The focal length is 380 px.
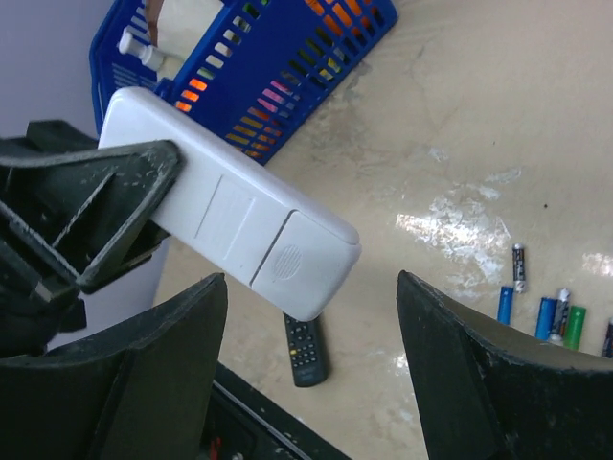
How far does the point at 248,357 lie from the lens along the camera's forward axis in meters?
0.532

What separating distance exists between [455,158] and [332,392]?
0.962ft

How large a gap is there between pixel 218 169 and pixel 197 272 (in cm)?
51.7

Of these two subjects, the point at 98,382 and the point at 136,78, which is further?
the point at 136,78

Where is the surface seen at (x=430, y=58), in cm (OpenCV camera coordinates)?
(13.4, -20.4, 43.1)

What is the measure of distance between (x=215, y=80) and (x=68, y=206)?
28.5 centimetres

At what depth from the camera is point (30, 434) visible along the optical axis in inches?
2.01

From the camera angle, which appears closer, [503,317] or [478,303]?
[503,317]

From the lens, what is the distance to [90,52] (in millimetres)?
574

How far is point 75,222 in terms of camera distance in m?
0.176

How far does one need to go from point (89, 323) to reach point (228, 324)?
0.294m

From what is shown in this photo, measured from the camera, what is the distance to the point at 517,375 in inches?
2.37

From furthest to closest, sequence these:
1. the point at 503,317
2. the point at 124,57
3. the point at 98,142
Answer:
the point at 124,57, the point at 503,317, the point at 98,142

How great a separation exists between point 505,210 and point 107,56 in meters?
0.607

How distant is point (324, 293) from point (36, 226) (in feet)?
0.467

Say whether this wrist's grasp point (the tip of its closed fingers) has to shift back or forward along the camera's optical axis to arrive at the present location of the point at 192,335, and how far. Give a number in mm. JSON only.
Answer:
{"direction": "back", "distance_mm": 43}

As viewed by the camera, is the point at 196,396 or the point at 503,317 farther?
the point at 503,317

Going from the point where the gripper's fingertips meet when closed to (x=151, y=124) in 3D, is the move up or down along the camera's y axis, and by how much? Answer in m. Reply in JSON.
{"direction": "up", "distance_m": 0.067}

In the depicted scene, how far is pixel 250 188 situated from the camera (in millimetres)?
162

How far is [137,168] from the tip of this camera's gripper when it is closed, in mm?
92

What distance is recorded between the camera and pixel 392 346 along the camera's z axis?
15.71 inches

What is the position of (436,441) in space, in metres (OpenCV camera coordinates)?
(0.033, 0.055, 0.101)

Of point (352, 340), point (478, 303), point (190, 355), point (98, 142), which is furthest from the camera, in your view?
point (352, 340)

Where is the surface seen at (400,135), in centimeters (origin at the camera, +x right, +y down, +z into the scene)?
(10.1, -11.7, 43.8)

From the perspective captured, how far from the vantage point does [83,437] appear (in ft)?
0.201

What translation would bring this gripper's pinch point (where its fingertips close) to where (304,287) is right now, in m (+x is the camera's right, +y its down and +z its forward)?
(-0.003, 0.005, 0.022)

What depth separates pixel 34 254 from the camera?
186 millimetres
